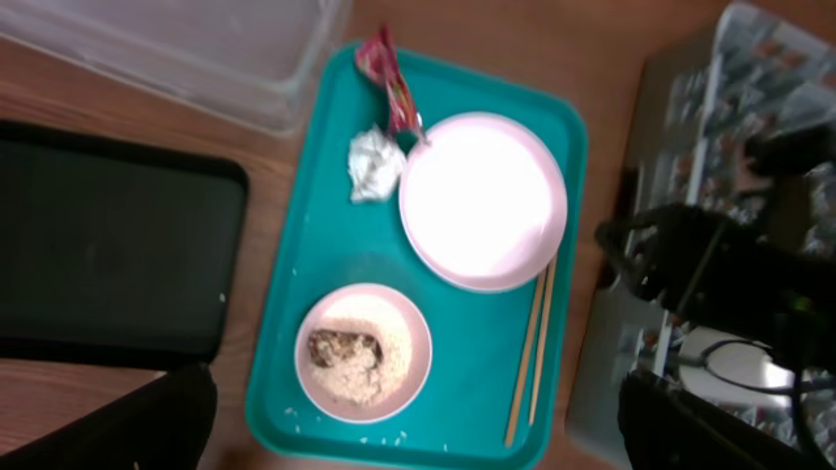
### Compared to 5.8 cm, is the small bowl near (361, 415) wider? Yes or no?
Yes.

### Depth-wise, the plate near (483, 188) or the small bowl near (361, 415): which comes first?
The small bowl.

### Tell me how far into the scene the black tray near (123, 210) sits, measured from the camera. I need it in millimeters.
384 mm.

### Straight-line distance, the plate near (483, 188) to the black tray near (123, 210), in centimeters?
35.0 cm.

